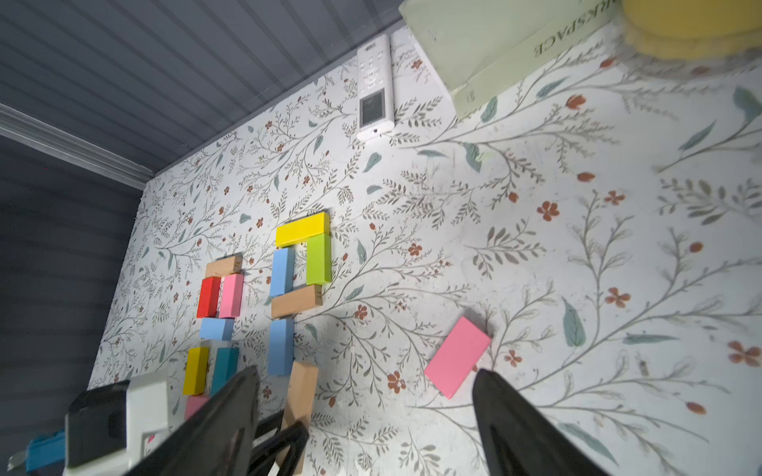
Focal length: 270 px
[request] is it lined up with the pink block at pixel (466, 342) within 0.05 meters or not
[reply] no
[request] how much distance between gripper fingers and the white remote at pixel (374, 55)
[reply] 0.422 meters
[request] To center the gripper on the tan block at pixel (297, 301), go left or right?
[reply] left
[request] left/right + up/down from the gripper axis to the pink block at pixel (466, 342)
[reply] right: 0.083 meters and down: 0.095 meters
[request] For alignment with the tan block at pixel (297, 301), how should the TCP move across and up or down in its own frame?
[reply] left: 0.094 meters and down: 0.136 meters
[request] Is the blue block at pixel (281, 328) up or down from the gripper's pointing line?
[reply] down
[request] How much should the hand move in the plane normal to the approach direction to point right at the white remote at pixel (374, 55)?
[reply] right: 0.003 meters and up: 0.132 meters
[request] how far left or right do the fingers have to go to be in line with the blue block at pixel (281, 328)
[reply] left: 0.114 meters
